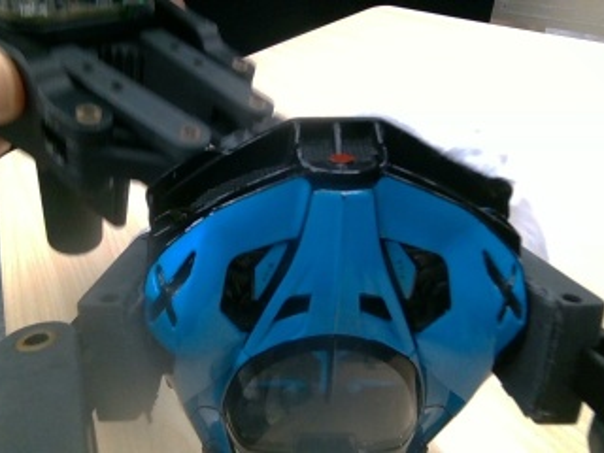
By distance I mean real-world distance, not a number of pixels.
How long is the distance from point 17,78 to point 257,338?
8.1 centimetres

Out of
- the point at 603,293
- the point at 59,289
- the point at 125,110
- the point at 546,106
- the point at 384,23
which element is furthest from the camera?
the point at 384,23

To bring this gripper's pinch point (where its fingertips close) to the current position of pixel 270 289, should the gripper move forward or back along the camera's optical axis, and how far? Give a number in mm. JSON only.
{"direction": "back", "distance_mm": 49}

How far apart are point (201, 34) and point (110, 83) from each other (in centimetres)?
4.5

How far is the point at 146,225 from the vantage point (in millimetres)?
325

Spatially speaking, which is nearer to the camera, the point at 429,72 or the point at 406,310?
the point at 406,310

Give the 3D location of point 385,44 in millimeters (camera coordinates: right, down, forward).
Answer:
(107, -234, 530)

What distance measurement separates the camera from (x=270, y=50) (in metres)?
0.587

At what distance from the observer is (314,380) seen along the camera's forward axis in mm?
68

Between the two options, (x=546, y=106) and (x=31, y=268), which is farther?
(x=546, y=106)

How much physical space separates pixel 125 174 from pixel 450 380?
0.080 meters

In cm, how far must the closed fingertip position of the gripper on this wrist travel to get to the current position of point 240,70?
6.0

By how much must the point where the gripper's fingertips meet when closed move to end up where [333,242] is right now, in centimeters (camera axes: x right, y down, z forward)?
(0.2, -0.4, -5.3)

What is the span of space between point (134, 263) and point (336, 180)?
4.4cm

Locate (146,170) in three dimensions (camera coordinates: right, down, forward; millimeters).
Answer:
(-36, -13, 93)

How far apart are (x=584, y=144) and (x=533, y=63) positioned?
0.508 ft

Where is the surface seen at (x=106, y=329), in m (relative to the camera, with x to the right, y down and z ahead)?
(-0.032, 0.017, 0.065)

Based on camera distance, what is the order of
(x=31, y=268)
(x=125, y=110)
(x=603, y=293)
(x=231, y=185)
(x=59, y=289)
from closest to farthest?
(x=231, y=185) → (x=125, y=110) → (x=603, y=293) → (x=59, y=289) → (x=31, y=268)

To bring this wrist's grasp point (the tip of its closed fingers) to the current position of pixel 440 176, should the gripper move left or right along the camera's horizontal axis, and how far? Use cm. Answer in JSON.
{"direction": "right", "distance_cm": 1.8}

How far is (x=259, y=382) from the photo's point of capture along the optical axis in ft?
0.224

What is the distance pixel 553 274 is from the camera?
7.7cm

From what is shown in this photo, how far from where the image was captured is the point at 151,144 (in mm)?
92

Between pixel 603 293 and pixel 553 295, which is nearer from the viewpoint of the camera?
pixel 553 295

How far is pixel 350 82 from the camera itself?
46.5 centimetres

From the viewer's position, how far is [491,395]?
192mm

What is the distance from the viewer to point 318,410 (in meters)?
0.069
